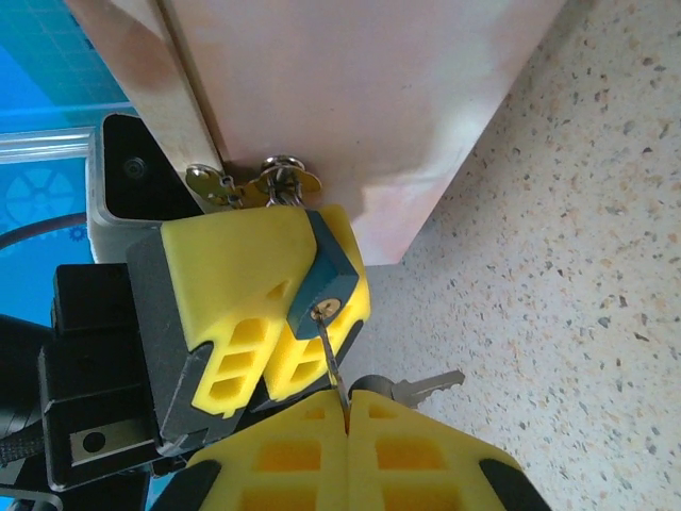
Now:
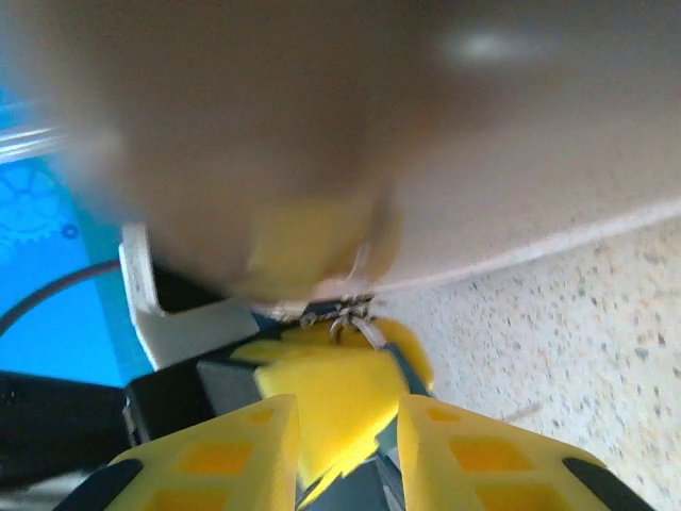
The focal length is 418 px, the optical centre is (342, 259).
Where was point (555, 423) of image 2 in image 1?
[523, 424]
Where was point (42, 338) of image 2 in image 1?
hidden
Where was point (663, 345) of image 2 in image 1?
[625, 308]
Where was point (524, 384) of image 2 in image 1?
[493, 386]
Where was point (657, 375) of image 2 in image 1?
[618, 345]
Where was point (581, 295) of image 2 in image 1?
[548, 269]
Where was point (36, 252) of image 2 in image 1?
[41, 249]
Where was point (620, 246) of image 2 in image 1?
[585, 205]
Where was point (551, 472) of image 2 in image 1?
on the gripper
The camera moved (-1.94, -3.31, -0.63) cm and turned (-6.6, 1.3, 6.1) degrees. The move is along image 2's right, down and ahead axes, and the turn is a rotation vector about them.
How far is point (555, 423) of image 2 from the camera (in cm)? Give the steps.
Same point in image 1: (523, 424)
Lens distortion: small
With the camera's turn undone = (523, 424) rotated by (6.6, -1.3, -6.1) degrees = (519, 351)
Shift in y = 351 - 423 = -72 px
Pixels from centre = 351 - 259 = 92 px
Depth = (focal length * move down - pixels from centre * move ahead) / shift = (418 * (-3.31) - 92 * (-0.63)) / (-72) = (-1383.58 - (-57.96)) / (-72) = -1325.62 / (-72) = 18.4 cm
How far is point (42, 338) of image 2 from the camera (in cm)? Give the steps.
Same point in image 1: hidden, so can't triangulate
Estimated depth ≈ 72.4 cm
